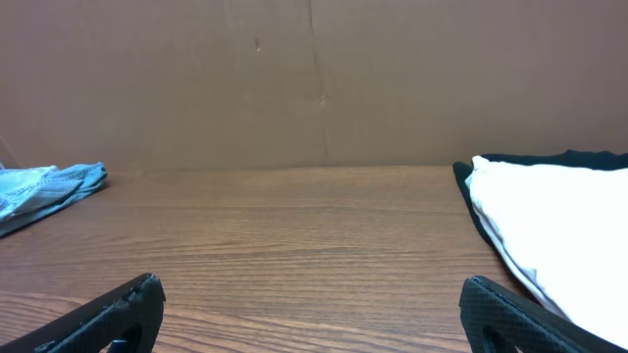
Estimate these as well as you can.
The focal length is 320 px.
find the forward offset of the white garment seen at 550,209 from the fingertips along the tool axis 25.7 centimetres
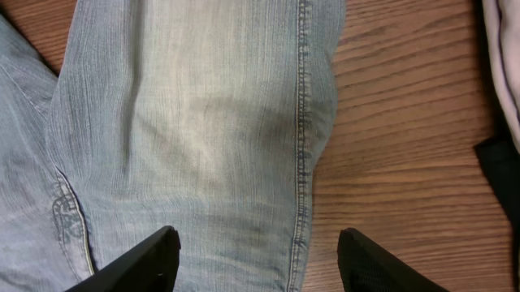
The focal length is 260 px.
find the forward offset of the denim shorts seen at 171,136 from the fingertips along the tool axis 15.9 centimetres
